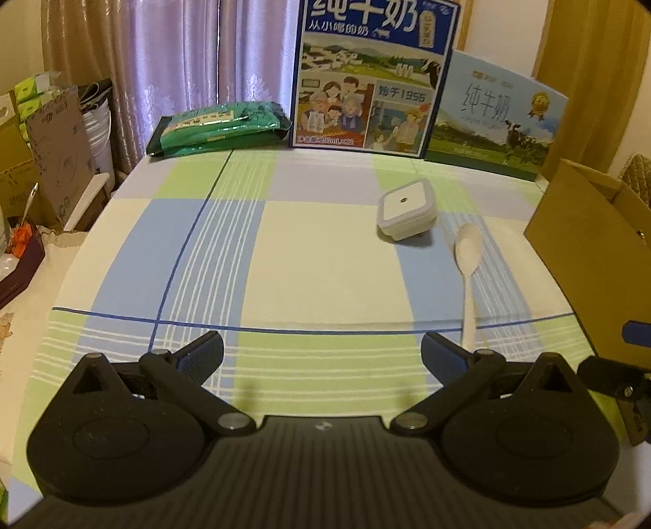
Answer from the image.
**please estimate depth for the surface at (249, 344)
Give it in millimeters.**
About 223 millimeters

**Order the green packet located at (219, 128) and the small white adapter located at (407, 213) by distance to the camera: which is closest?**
The small white adapter

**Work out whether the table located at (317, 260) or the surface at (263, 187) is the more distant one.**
The surface at (263, 187)

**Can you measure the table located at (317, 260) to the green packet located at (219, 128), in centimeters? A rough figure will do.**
About 27 centimeters

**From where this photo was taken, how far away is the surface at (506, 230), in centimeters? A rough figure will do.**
About 37 centimeters

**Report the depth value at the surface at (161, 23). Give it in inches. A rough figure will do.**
About 34 inches

